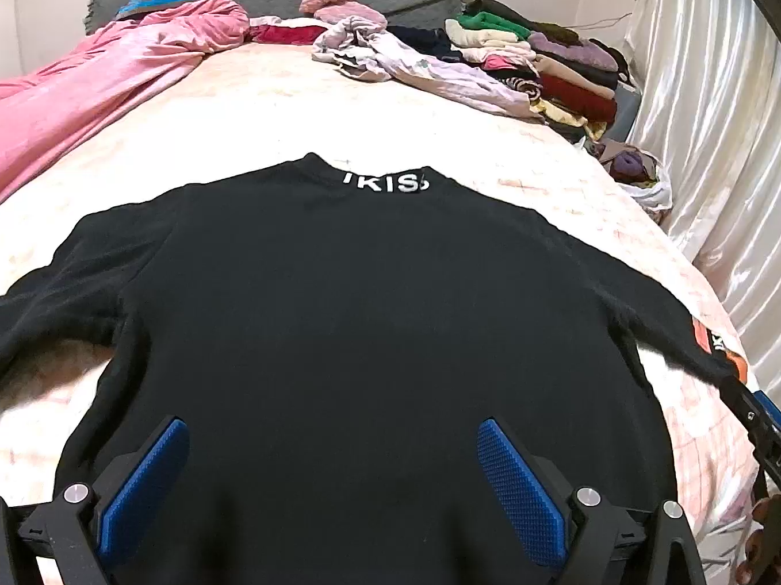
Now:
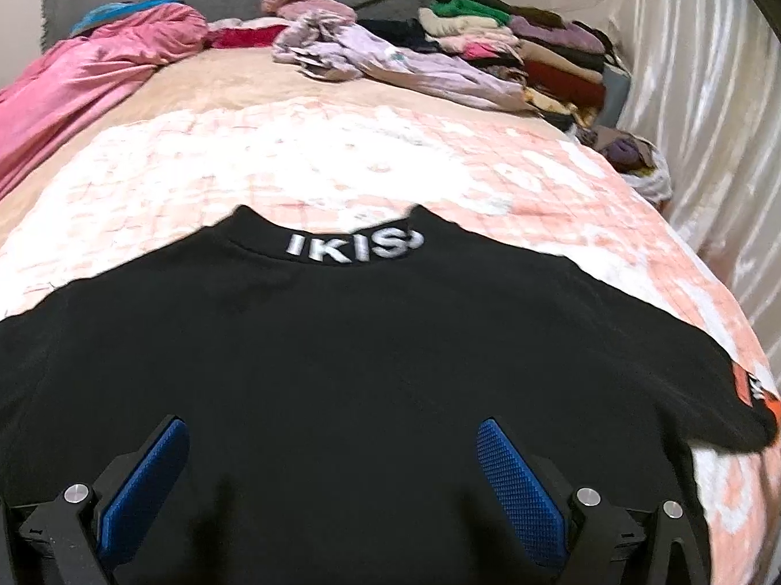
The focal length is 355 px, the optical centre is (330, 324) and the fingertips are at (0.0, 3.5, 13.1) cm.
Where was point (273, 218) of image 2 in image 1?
[332, 164]
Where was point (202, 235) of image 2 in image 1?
[285, 165]
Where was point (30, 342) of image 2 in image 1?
[152, 218]
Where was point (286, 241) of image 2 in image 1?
[341, 176]
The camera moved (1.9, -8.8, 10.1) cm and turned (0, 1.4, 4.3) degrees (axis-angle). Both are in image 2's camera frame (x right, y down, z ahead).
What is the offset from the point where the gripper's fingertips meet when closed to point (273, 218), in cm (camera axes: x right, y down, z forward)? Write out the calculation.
Same point in image 1: (332, 164)
Lens distortion: too large to triangulate
Estimated depth ≈ 25.9 cm
Right of the camera ≈ -4.3 cm
Down from the camera ≈ -8.0 cm
From the fingertips = (right, down, depth) − fingertips = (-4.3, -8.0, 25.9) − (0.0, 3.5, 13.1) = (-4.3, -11.5, 12.8) cm
Would the fingertips close on that exact spot? no
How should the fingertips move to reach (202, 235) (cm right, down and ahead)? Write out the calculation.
Same point in image 1: (285, 165)
Lens distortion: too large to triangulate
Estimated depth ≈ 20.7 cm
Right of the camera ≈ -8.0 cm
Down from the camera ≈ -5.6 cm
From the fingertips = (right, down, depth) − fingertips = (-8.0, -5.6, 20.7) − (0.0, 3.5, 13.1) = (-8.0, -9.1, 7.6) cm
Would the fingertips close on that exact spot? no
